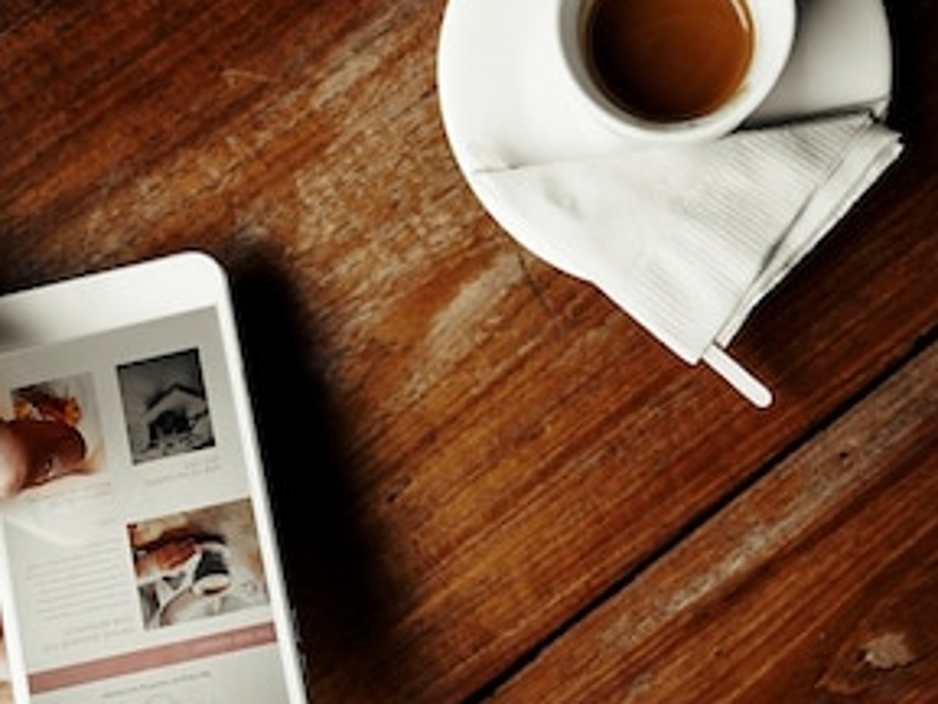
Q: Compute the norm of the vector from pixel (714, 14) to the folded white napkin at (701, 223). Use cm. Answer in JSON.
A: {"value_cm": 5.6}
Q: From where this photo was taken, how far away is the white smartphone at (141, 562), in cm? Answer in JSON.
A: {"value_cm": 52.3}
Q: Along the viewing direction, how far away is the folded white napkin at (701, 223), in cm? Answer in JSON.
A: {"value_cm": 50.6}
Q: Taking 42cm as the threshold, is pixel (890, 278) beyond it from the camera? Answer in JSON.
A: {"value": true}
